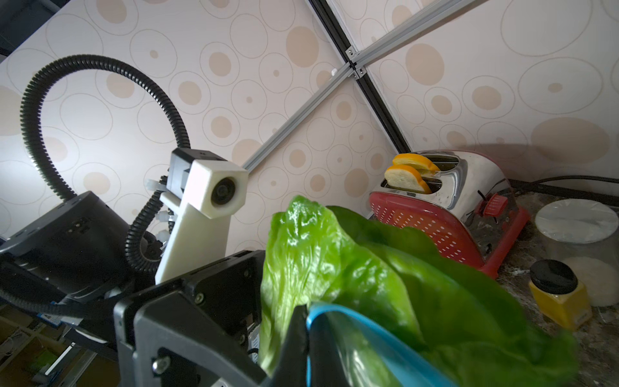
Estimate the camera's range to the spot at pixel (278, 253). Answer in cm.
11.6 centimetres
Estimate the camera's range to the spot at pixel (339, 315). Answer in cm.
7.9 centimetres
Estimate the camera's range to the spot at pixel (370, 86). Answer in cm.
72.8 centimetres
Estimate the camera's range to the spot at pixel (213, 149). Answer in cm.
64.8 centimetres
